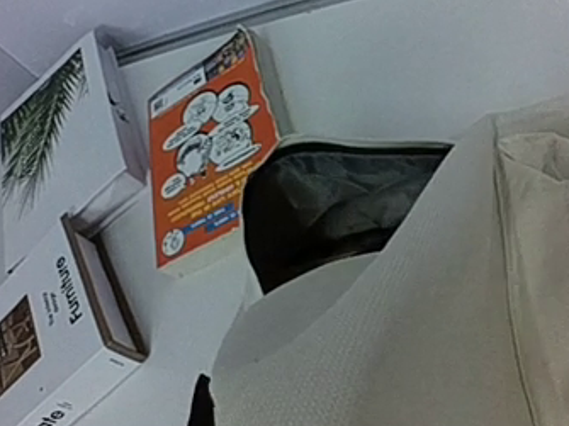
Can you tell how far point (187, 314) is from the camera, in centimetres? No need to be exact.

45

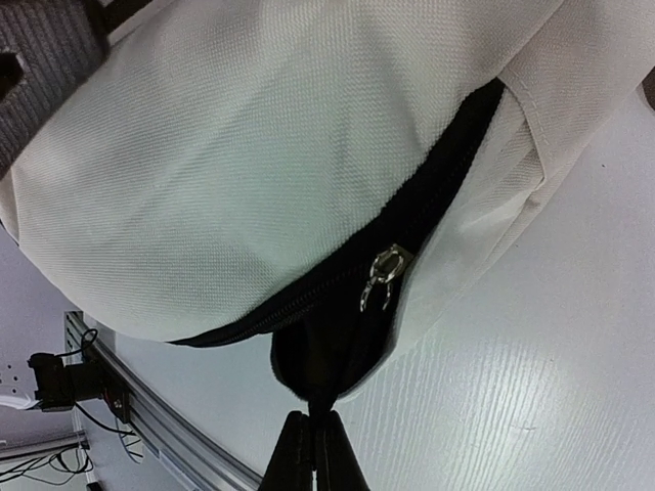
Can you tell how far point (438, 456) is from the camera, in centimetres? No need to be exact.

20

